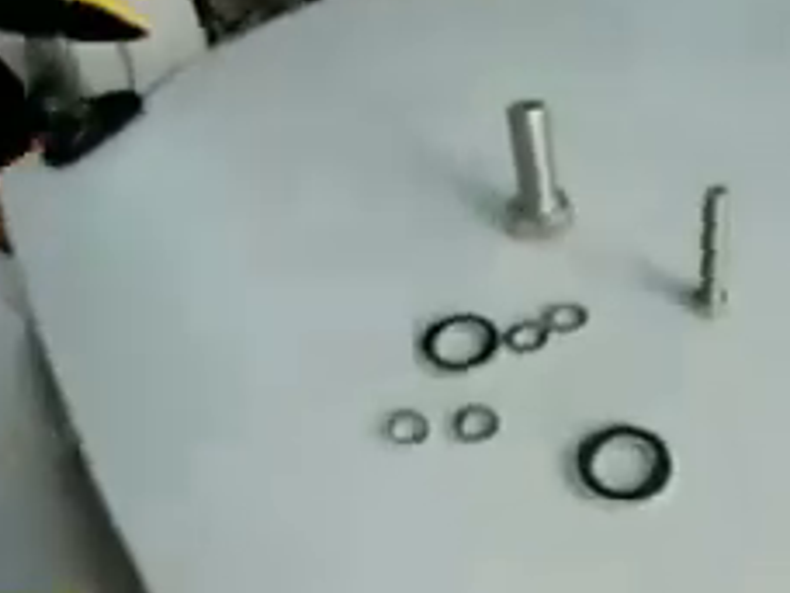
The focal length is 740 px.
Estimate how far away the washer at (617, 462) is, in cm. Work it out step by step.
Actual size ≈ 3.4 cm
Edges: (576, 462), (670, 462)
Size in pixels = 670 − 576 = 94 px
Distance from the camera = focal length × actual size ÷ size in pixels = 740 × 3.4 ÷ 94 = 26.8 cm
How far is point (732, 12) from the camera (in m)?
0.53
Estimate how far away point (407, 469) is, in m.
0.27
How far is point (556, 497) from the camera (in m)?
0.25
